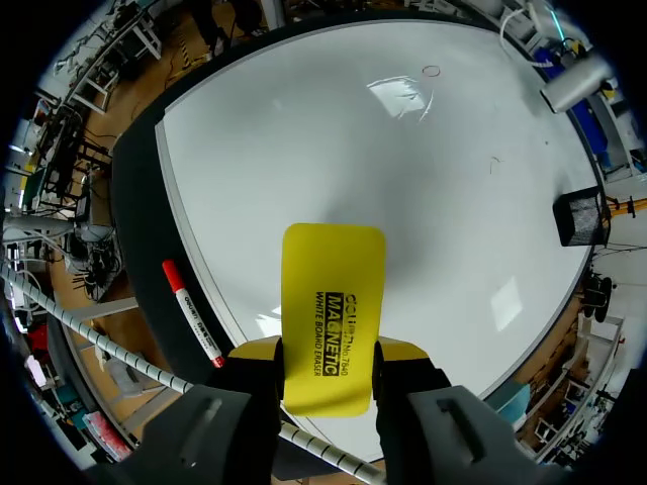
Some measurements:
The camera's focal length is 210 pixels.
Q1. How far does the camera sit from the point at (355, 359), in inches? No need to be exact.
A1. 4 in.

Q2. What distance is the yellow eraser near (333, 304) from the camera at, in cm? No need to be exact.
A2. 9 cm or so.

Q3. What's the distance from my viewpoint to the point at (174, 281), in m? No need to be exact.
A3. 0.18 m, roughly.

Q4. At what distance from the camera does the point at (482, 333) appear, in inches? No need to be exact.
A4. It's roughly 7 in from the lens.

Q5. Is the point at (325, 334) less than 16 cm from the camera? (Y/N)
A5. Y

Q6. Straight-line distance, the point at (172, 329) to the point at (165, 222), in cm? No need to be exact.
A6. Estimated: 13 cm.

